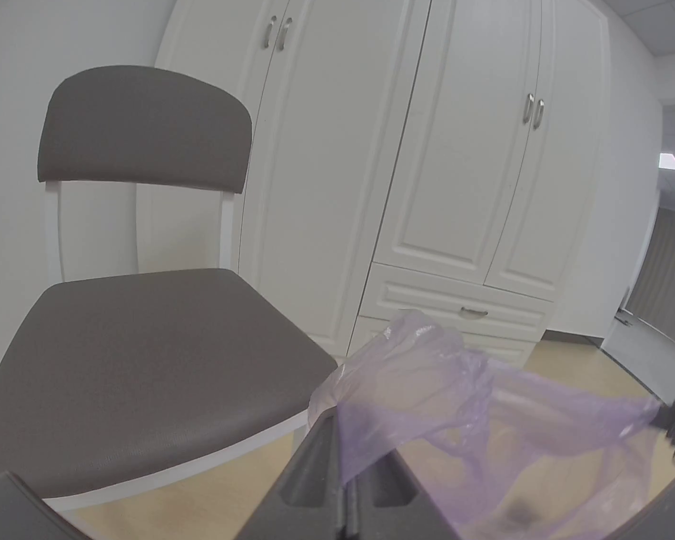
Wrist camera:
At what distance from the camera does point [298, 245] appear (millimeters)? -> about 720 millimeters
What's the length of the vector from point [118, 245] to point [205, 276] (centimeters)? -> about 77.6 centimeters
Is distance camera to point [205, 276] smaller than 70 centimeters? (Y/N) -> Y
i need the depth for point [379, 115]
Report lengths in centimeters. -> about 60.5 centimeters
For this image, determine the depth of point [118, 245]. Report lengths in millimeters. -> about 813 millimeters
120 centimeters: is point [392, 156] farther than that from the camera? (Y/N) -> N
